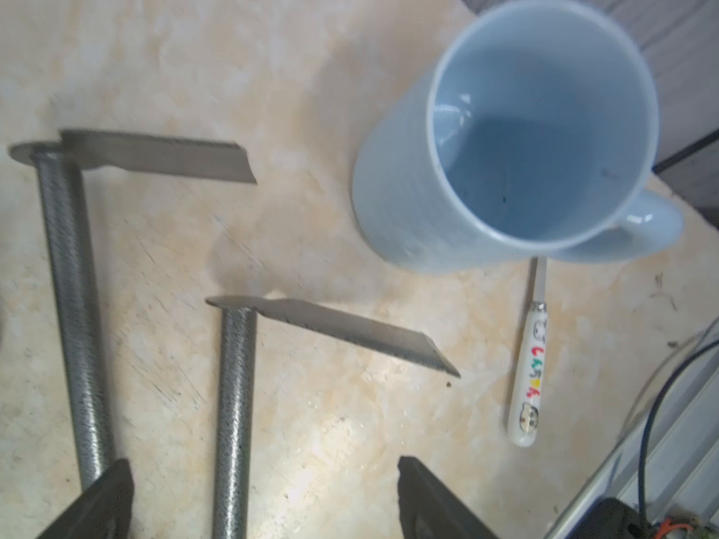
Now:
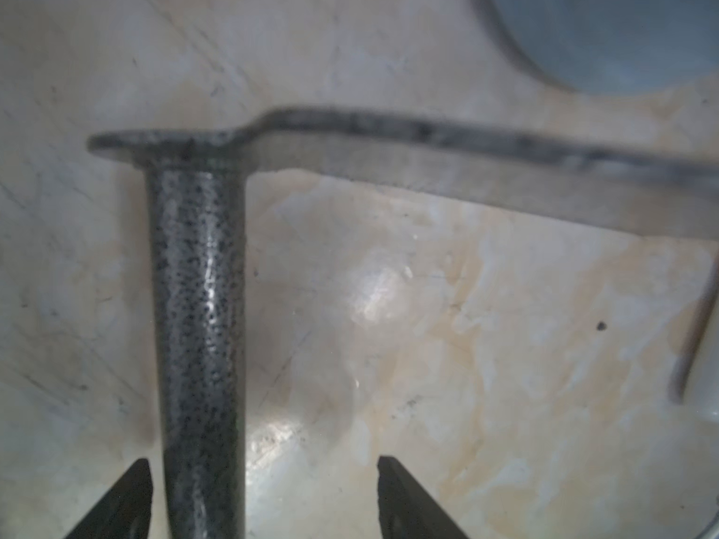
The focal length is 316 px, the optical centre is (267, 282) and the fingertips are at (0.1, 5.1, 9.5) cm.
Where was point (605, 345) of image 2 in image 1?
[453, 396]
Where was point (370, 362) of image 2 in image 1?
[319, 393]
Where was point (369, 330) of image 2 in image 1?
[317, 376]
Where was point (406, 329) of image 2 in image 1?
[336, 377]
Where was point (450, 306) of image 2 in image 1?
[360, 367]
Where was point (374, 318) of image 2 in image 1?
[319, 370]
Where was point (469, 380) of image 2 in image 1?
[374, 409]
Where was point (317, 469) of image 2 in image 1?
[290, 451]
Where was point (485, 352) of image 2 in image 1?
[382, 394]
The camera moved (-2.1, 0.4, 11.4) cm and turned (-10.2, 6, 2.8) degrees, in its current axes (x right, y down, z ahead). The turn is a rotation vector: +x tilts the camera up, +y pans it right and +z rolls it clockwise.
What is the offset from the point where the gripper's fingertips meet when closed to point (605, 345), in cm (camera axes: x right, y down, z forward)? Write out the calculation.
In image 1: (453, 396)
Lens distortion: small
With the camera's turn undone = (453, 396) rotated by (10.2, -6, -2.8) degrees = (408, 324)
Parallax in x = 408 - 605 = -197 px
Pixels from centre = 408 - 267 = 141 px
Depth = (focal length × move right - pixels from centre × move ahead) / parallax = (316 × (-2.1) - 141 × 11.4) / (-197) = (-663.6 - 1607.4) / (-197) = -2271 / (-197) = 11.5 cm
Right of the camera ≈ 12.3 cm
Down from the camera ≈ 2.1 cm
From the fingertips = (right, down, depth) - fingertips = (12.3, 2.1, 11.5) - (0.1, 5.1, 9.5) = (12.2, -3.0, 2.0) cm
If I closed now, would that point be between the fingertips? no
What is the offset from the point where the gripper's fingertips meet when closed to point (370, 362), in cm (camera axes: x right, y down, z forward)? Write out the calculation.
In image 1: (319, 393)
Lens distortion: small
With the camera's turn undone = (319, 393) rotated by (10.2, -6, -2.8) degrees = (288, 330)
Parallax in x = 288 - 370 = -82 px
Pixels from centre = 288 - 267 = 21 px
Depth = (focal length × move right - pixels from centre × move ahead) / parallax = (316 × (-2.1) - 21 × 11.4) / (-82) = (-663.6 - 239.4) / (-82) = -903 / (-82) = 11.0 cm
Right of the camera ≈ 3.6 cm
Down from the camera ≈ 2.6 cm
From the fingertips = (right, down, depth) - fingertips = (3.6, 2.6, 11.0) - (0.1, 5.1, 9.5) = (3.5, -2.5, 1.5) cm
If I closed now, would that point be between the fingertips? no
